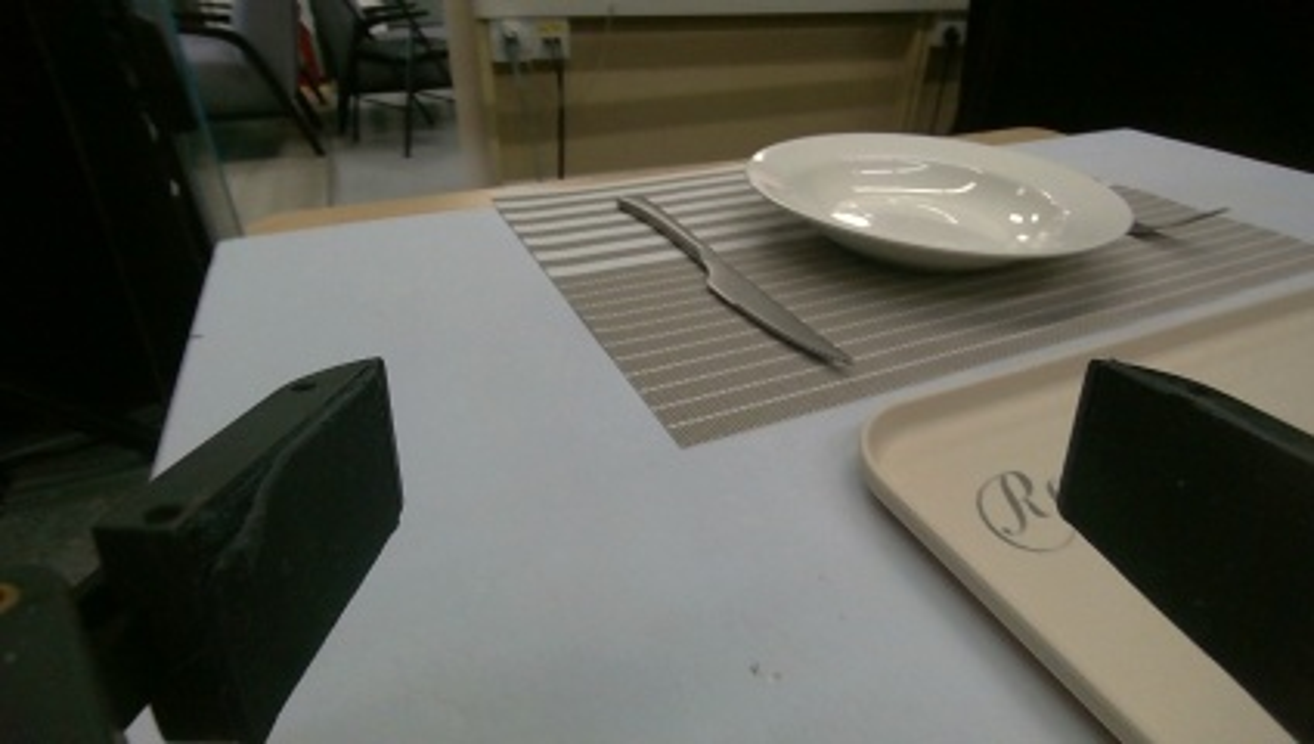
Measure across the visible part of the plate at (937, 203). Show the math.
Actual size ≈ 19.8 cm
Edge pixels: (759, 190), (1130, 217)
Apparent size = √((1130 - 759)² + (217 - 190)²) = 372 px
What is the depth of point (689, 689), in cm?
16.7
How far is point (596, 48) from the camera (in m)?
1.526
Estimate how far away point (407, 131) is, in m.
3.187
